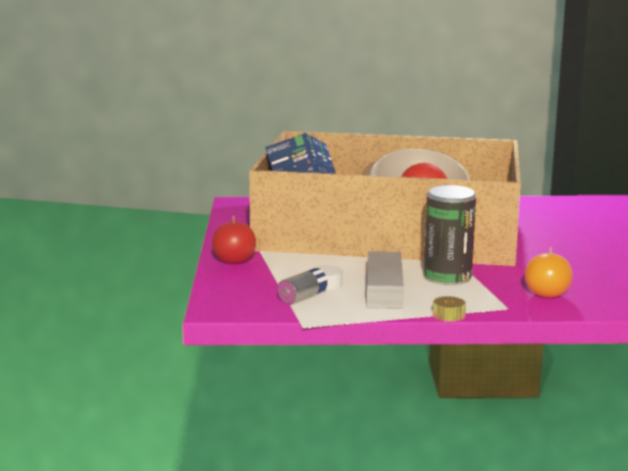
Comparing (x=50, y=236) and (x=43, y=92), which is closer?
(x=50, y=236)

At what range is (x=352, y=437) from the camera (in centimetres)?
277.1

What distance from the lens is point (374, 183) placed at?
149.7 cm

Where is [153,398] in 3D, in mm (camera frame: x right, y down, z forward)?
(-446, 454, 2971)

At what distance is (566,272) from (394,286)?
223 millimetres

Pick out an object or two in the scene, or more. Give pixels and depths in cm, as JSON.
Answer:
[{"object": "gear", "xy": [448, 308], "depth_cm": 130.8}, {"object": "battery", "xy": [302, 286], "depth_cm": 135.6}]

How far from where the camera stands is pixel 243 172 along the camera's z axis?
14.771 feet

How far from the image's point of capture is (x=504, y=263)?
1.504 meters

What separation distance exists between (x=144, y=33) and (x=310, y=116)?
0.774m

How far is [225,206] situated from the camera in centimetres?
177.0

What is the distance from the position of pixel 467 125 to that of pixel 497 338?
296.2 centimetres

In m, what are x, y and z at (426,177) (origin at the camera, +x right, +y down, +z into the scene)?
(0.160, -0.083, 1.518)

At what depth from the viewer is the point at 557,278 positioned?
135.8 centimetres

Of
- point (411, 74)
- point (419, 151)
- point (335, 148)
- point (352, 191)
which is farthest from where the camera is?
point (411, 74)

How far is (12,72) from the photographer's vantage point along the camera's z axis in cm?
463.3

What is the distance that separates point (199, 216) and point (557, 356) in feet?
6.142

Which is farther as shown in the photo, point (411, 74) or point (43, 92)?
point (43, 92)

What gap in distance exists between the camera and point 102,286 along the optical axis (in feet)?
12.445
